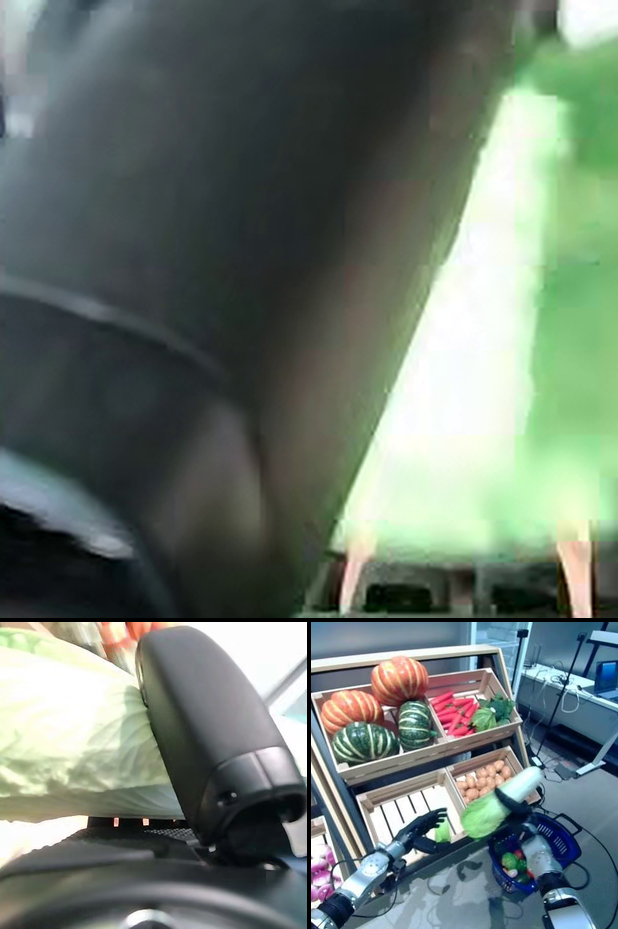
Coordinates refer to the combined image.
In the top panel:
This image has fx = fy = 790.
What's the depth to the spot at pixel [17, 600]?
A: 15 millimetres
B: 54 millimetres
C: 102 millimetres
D: 28 millimetres
B: 54 millimetres
At what distance from the camera does the spot at pixel [131, 481] appear?
A: 50 millimetres
B: 98 millimetres
A: 50 millimetres
Let me check the distance from the spot at pixel [17, 412] to the spot at pixel [184, 227]. [mm]
16 millimetres
Depth to the spot at pixel [266, 200], please.
A: 59 millimetres
B: 128 millimetres
A: 59 millimetres
Could you estimate how far the spot at pixel [25, 385] is from the camera?
A: 106 millimetres
B: 74 millimetres
C: 52 millimetres
C: 52 millimetres
